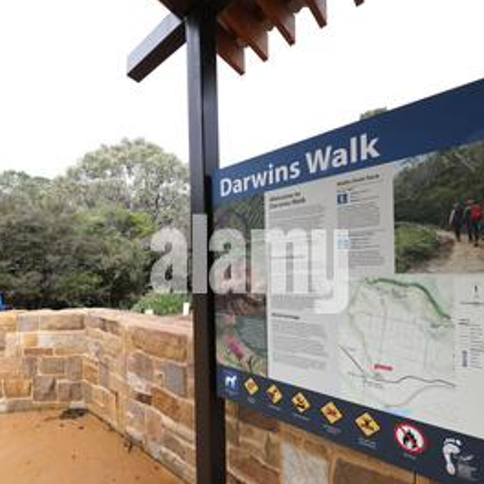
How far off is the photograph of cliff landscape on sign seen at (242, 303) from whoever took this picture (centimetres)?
187.9 centimetres
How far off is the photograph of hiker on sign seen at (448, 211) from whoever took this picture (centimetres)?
127.3 centimetres
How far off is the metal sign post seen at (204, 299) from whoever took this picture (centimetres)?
200.5 centimetres
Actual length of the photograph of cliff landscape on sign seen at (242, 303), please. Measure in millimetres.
707 millimetres
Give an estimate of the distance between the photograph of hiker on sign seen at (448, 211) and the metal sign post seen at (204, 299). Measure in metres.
1.085 metres
